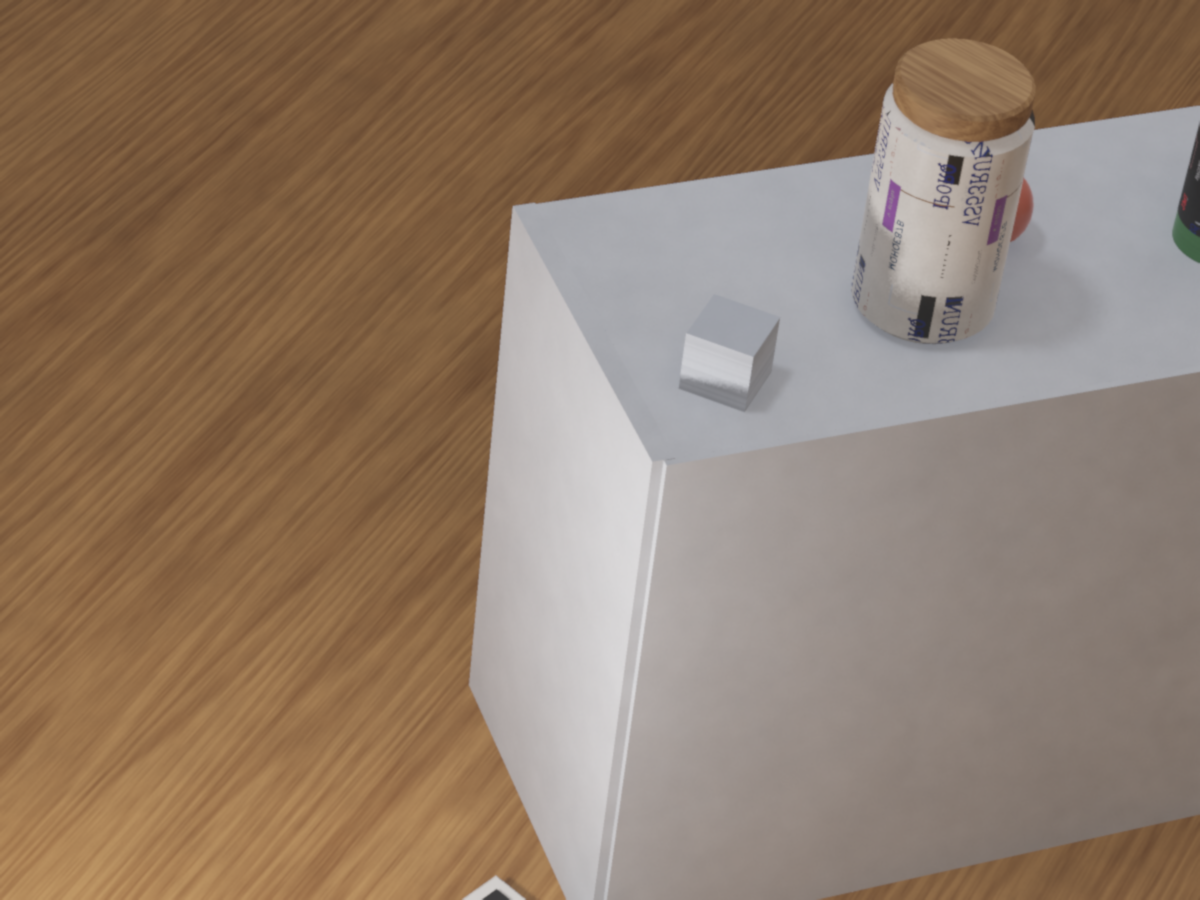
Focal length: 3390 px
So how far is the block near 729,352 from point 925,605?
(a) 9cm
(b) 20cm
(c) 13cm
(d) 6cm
(b) 20cm
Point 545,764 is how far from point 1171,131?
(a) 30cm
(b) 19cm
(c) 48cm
(c) 48cm
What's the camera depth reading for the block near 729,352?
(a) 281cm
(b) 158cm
(b) 158cm
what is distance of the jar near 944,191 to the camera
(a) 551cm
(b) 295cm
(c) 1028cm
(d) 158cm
(d) 158cm
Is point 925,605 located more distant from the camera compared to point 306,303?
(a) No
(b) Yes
(a) No
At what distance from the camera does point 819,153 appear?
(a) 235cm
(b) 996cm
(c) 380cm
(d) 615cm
(a) 235cm
